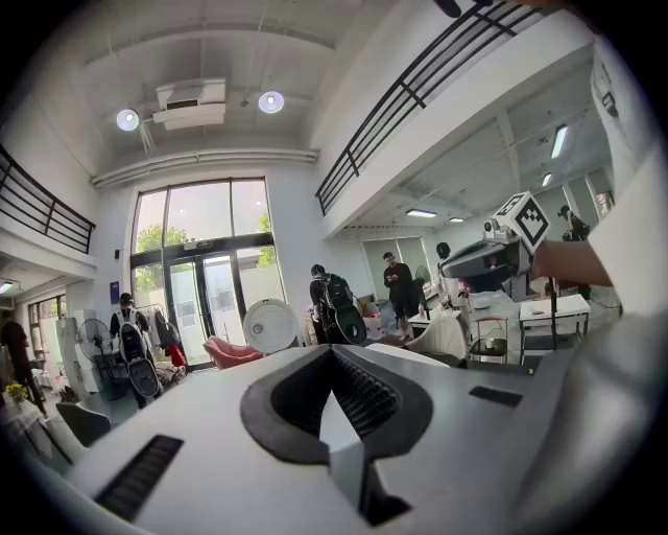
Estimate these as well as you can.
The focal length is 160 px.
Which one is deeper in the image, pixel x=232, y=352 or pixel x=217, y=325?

pixel x=217, y=325

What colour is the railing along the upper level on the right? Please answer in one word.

Black

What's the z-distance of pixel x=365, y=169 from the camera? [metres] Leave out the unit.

2.17

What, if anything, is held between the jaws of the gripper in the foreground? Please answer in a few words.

Nothing visible

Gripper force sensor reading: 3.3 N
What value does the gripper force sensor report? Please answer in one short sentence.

The gripper force sensor reports 3.3 N.

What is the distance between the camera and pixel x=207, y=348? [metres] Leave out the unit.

1.41

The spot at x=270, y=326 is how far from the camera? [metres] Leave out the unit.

0.72

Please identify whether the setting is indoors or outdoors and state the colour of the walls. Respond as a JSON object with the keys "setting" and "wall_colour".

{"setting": "indoors", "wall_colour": "white"}

